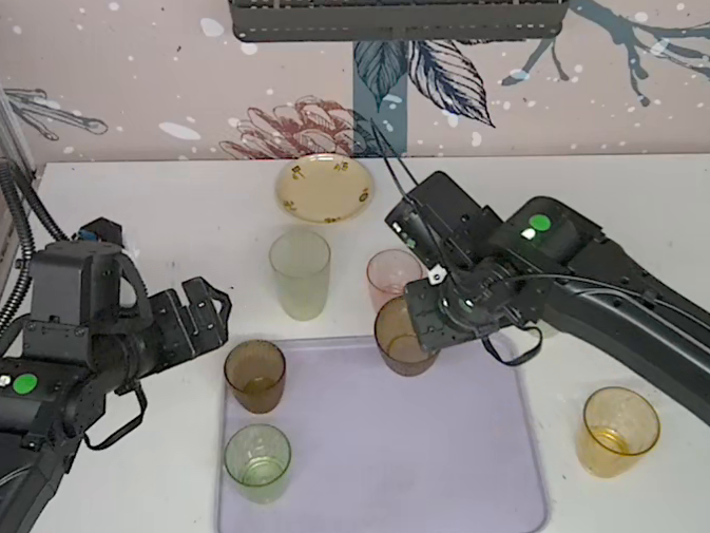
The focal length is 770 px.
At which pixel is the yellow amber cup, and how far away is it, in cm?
(616, 431), 92.9 cm
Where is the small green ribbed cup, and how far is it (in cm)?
(256, 454), 90.7 cm
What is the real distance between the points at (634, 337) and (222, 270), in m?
0.694
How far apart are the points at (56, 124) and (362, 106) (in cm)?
48.2
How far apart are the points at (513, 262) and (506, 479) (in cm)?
44.5
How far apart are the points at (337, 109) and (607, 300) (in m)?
0.748
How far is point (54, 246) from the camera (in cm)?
59.4
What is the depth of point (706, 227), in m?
1.152
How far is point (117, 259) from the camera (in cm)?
59.1
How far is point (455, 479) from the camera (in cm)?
89.2
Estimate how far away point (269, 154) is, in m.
1.257
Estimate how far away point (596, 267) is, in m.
0.533
